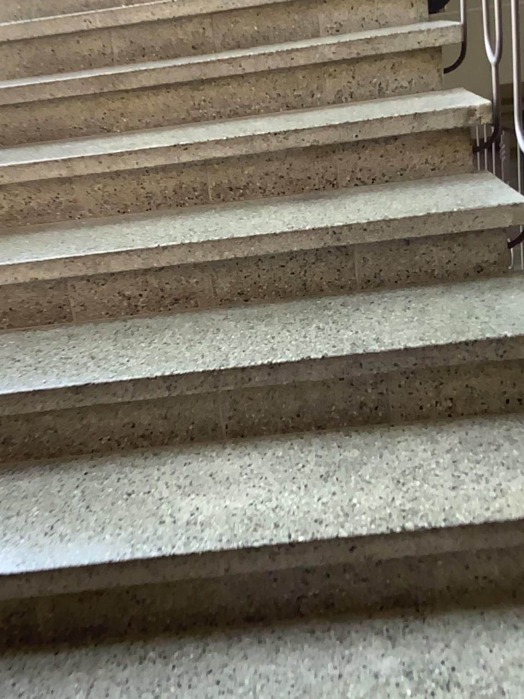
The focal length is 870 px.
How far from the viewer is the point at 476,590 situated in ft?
4.54

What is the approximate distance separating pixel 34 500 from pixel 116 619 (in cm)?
26

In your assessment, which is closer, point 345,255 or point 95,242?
point 345,255

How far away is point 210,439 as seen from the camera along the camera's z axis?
1.62 metres

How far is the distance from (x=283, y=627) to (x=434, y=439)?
41cm

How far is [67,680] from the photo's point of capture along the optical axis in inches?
51.3

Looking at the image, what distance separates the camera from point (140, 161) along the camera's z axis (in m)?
2.02

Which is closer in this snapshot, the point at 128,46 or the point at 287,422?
the point at 287,422

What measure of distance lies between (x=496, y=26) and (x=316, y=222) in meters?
0.59

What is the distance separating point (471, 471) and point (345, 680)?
0.38 meters

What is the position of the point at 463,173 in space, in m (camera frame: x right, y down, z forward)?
(0.46, -0.41, 2.00)

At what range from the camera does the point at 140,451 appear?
162 centimetres

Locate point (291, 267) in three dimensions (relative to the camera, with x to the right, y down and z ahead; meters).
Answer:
(0.06, -0.17, 1.80)

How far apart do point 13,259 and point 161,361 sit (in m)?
0.50

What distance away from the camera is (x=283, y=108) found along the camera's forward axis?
222 centimetres

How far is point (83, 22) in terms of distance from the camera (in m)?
2.55

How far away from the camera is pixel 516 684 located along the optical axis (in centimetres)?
122

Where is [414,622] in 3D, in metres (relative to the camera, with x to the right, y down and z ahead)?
(0.23, 0.41, 1.35)

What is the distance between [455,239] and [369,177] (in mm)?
302

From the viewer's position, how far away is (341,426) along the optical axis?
1607 millimetres

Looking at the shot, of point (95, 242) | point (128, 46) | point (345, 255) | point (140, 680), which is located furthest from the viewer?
point (128, 46)

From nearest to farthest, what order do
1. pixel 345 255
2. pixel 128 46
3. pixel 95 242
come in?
pixel 345 255 < pixel 95 242 < pixel 128 46
